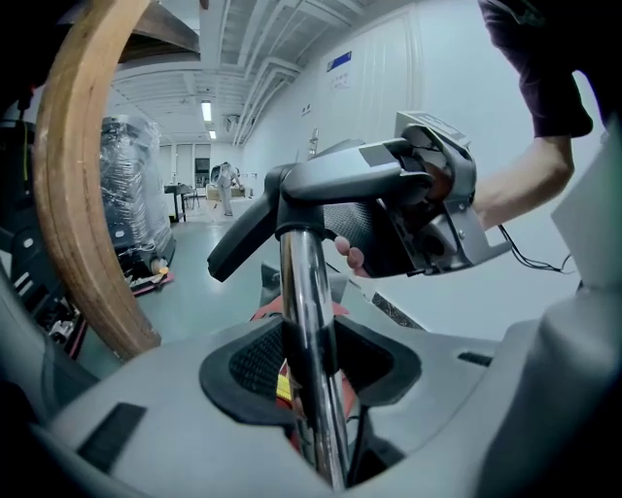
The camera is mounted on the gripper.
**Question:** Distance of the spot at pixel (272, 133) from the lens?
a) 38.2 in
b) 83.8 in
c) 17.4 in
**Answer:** b

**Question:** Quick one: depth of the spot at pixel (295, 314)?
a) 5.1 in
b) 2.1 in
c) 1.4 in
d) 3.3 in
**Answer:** d

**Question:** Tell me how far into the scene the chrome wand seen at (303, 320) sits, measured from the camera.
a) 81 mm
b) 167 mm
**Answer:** a

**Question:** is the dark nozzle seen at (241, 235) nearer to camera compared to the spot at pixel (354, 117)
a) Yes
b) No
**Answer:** a

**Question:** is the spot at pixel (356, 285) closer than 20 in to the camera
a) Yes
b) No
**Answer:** b

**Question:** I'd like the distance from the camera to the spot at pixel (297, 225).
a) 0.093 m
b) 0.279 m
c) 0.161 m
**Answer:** a

